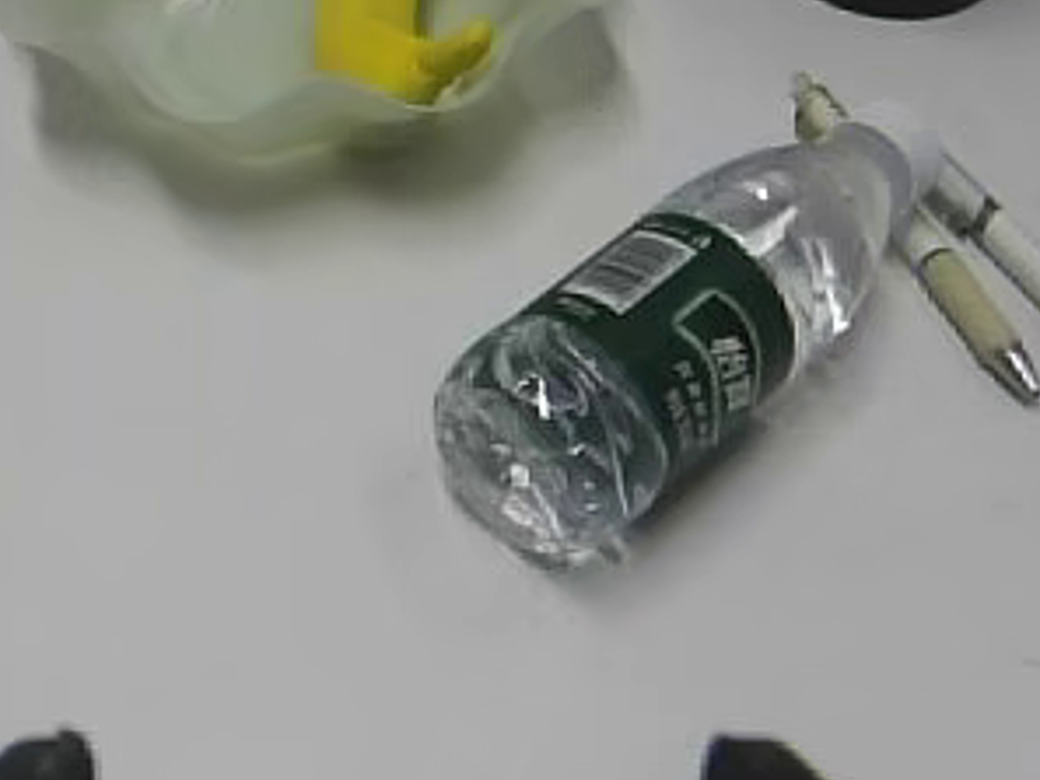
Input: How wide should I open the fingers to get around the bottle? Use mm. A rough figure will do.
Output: The breadth of the bottle is about 55 millimetres.
